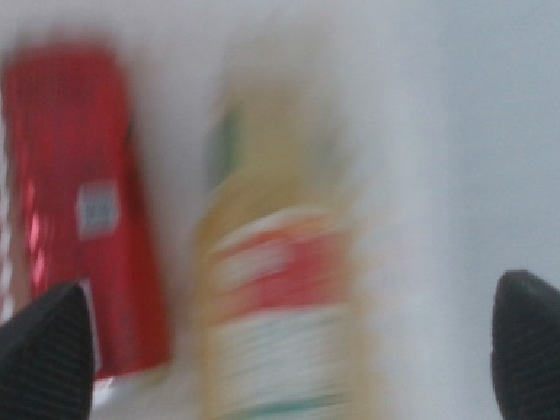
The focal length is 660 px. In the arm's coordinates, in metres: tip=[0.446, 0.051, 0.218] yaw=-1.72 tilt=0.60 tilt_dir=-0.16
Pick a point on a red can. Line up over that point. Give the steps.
Red can: at (88, 239)
Where the gripper would land: (290, 311)
Gap right in the image ≈ -0.083 m
Gap up in the image ≈ 0.033 m
Image right, in the arm's axes = (cos(yaw), sin(yaw)) = (cos(-1.72), sin(-1.72)) = (-0.149, -0.989)
Image up, in the arm's axes = (-sin(yaw), cos(yaw)) = (0.989, -0.149)
Move = gap right × image right + gap up × image up = -0.083 × (-0.149, -0.989) + 0.033 × (0.989, -0.149) = (0.045, 0.077) m
Goal = tip + move = (0.446, 0.051) + (0.045, 0.077) = (0.491, 0.128) m
Distance to move = √(0.045² + 0.077²) = 0.089 m
Already lined up (within 0.02 m)? 0.089 ≥ 0.02, so no
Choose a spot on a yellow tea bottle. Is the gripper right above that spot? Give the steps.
Yellow tea bottle: at (277, 289)
Where the gripper would land: (290, 311)
Gap right in the image ≈ -0.004 m
Gap up in the image ≈ 0.008 m
Image right, in the arm's axes = (cos(yaw), sin(yaw)) = (cos(-1.72), sin(-1.72)) = (-0.149, -0.989)
Image up, in the arm's axes = (-sin(yaw), cos(yaw)) = (0.989, -0.149)
Move = gap right × image right + gap up × image up = -0.004 × (-0.149, -0.989) + 0.008 × (0.989, -0.149) = (0.009, 0.003) m
Goal = tip + move = (0.446, 0.051) + (0.009, 0.003) = (0.455, 0.054) m
Distance to move = √(0.009² + 0.003²) = 0.009 m
Lined up (within 0.02 m)? 0.009 < 0.02, so yes
